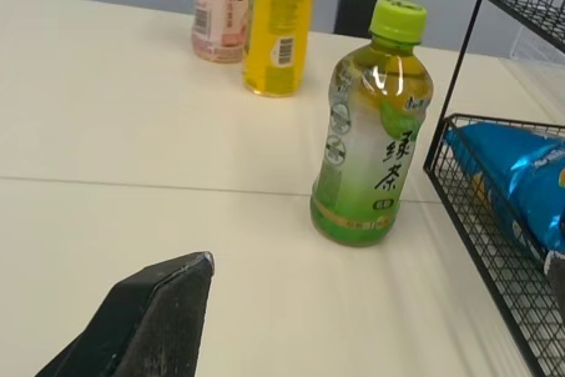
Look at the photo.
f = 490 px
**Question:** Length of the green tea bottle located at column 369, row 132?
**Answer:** It measures roughly 15.3 centimetres.

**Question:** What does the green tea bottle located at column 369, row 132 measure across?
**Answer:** I'd estimate 5.6 centimetres.

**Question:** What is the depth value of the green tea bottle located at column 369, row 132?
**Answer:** I'd say 28.6 centimetres.

